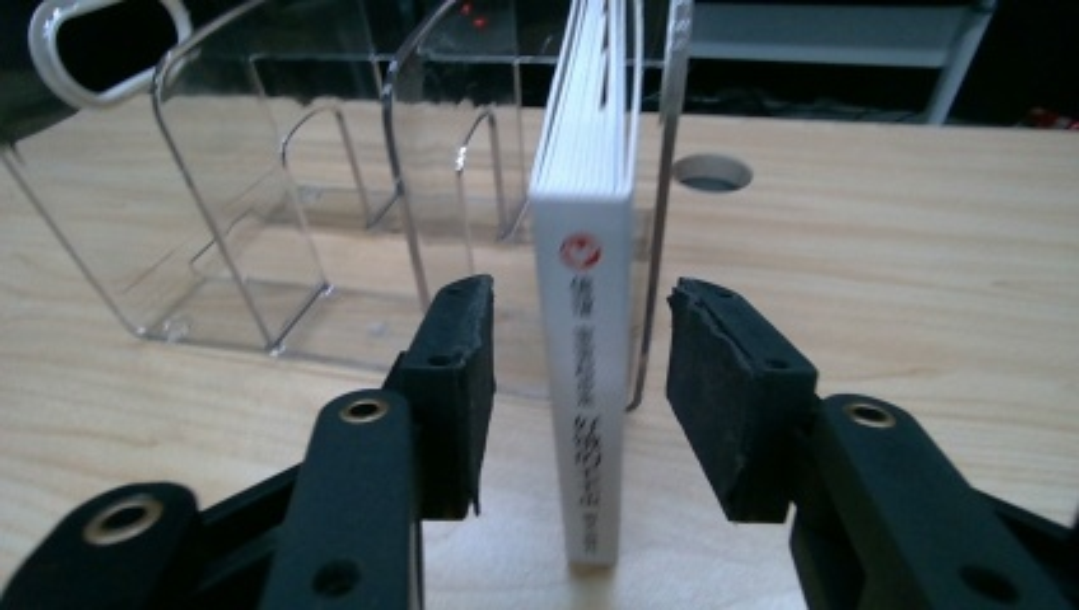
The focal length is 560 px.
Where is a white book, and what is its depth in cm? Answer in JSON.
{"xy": [581, 275], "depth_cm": 9.8}
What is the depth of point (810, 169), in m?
0.34
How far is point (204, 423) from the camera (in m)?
0.23
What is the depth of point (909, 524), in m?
0.05
